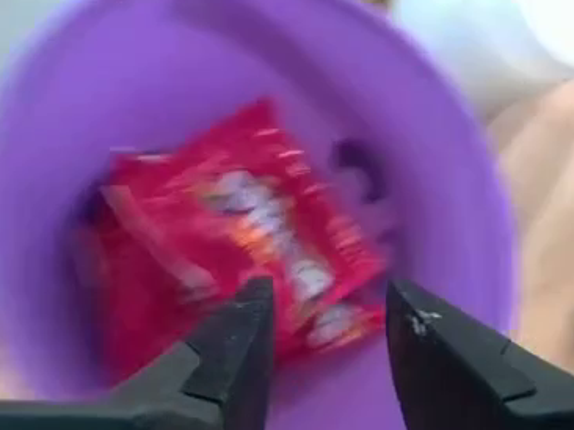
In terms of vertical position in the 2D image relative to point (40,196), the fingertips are further down.
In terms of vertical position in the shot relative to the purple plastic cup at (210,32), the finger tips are further down.
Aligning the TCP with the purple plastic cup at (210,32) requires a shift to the left.
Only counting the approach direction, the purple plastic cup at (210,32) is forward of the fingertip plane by 2.8 in.
